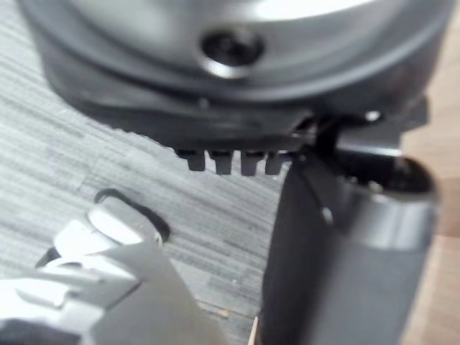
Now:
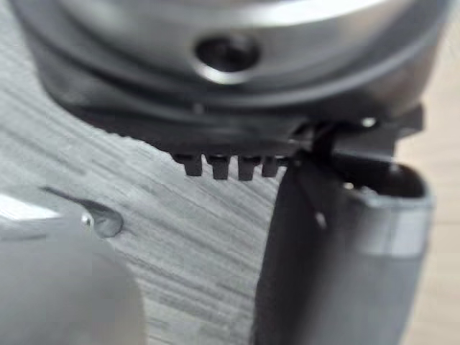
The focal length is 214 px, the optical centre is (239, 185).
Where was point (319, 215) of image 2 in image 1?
on the gripper
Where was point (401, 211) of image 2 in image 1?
moved
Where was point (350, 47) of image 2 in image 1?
moved
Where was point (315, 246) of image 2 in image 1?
on the gripper
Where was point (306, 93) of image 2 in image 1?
moved
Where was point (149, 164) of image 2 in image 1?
hidden
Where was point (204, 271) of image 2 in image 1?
[209, 228]
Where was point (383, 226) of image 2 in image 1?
moved
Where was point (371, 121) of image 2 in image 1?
moved
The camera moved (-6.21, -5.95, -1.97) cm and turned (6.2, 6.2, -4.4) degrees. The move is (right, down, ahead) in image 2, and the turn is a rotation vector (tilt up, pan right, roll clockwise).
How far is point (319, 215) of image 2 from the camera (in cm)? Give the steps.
In image 1: it moves with the camera, so can't triangulate
Depth ≈ 5.0 cm
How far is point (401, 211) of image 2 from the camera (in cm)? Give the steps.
In image 1: it moved, so can't triangulate
Depth ≈ 3.9 cm
